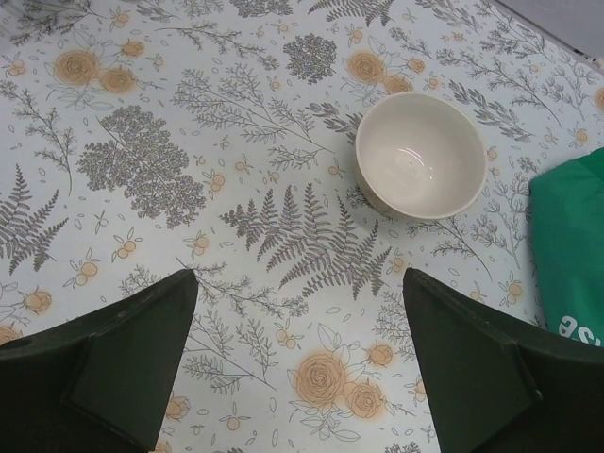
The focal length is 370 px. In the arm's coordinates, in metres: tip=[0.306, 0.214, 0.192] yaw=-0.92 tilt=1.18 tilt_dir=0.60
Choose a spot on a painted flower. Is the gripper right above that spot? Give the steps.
Painted flower: pixel (76, 66)
Where the gripper would land: (277, 314)
Gap right in the image ≈ -0.197 m
Gap up in the image ≈ 0.229 m
Image right, in the arm's axes = (cos(yaw), sin(yaw)) = (cos(-0.92), sin(-0.92)) = (0.606, -0.796)
Image up, in the arm's axes = (-sin(yaw), cos(yaw)) = (0.796, 0.606)
Move = gap right × image right + gap up × image up = -0.197 × (0.606, -0.796) + 0.229 × (0.796, 0.606) = (0.063, 0.296) m
Goal = tip + move = (0.306, 0.214) + (0.063, 0.296) = (0.369, 0.510) m
Distance to move = √(0.063² + 0.296²) = 0.303 m
Lined up (within 0.02 m)? 0.303 ≥ 0.02, so no
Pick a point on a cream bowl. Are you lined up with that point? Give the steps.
Cream bowl: pixel (420, 169)
Where the gripper would land: (277, 314)
Gap right in the image ≈ 0.138 m
Gap up in the image ≈ 0.142 m
Image right, in the arm's axes = (cos(yaw), sin(yaw)) = (cos(-0.92), sin(-0.92)) = (0.606, -0.796)
Image up, in the arm's axes = (-sin(yaw), cos(yaw)) = (0.796, 0.606)
Move = gap right × image right + gap up × image up = 0.138 × (0.606, -0.796) + 0.142 × (0.796, 0.606) = (0.197, -0.024) m
Goal = tip + move = (0.306, 0.214) + (0.197, -0.024) = (0.503, 0.190) m
Distance to move = √(0.197² + (-0.024)²) = 0.198 m
Lined up (within 0.02 m)? 0.198 ≥ 0.02, so no
